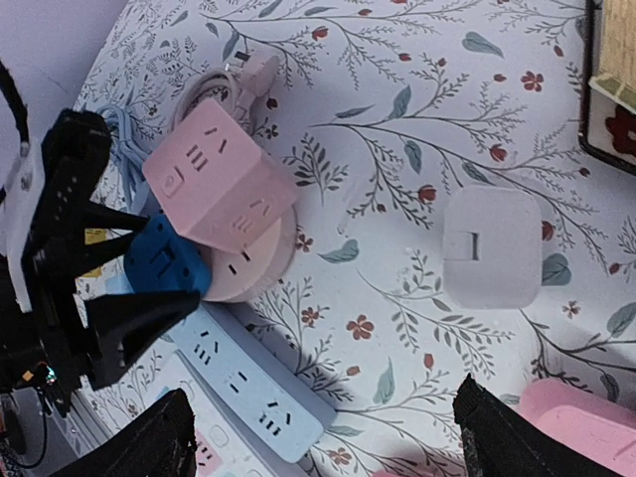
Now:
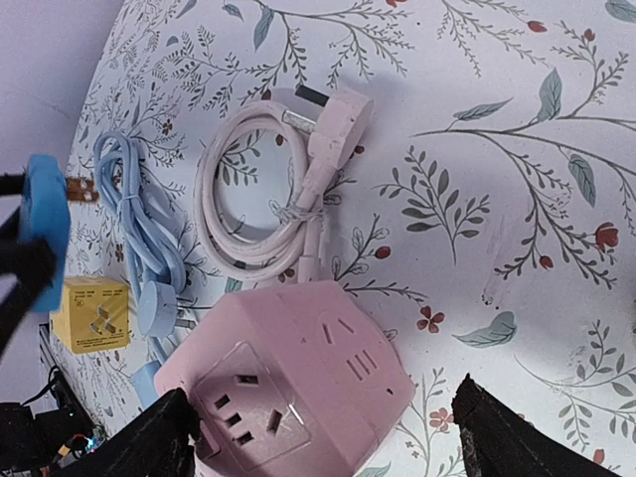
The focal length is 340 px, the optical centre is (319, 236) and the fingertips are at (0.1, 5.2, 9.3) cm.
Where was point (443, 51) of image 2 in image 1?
[338, 72]
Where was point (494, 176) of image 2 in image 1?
[353, 153]
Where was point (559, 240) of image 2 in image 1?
[392, 195]
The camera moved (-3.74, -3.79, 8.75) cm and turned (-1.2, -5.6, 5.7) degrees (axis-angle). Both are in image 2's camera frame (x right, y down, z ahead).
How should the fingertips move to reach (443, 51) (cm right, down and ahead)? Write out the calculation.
In image 1: (338, 72)
Lens distortion: too large to triangulate
Depth ≈ 14.5 cm
Right of the camera ≈ 6.2 cm
Down from the camera ≈ -9.3 cm
From the fingertips = (right, down, depth) - fingertips = (6.2, -9.3, 14.5) - (0.1, 5.2, 9.3) = (6.1, -14.5, 5.2) cm
Between the fingers? no
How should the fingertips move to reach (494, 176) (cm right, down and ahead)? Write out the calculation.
In image 1: (353, 153)
Lens distortion: too large to triangulate
Depth ≈ 13.3 cm
Right of the camera ≈ 7.6 cm
Down from the camera ≈ -2.6 cm
From the fingertips = (right, down, depth) - fingertips = (7.6, -2.6, 13.3) - (0.1, 5.2, 9.3) = (7.5, -7.8, 4.0) cm
Between the fingers? no
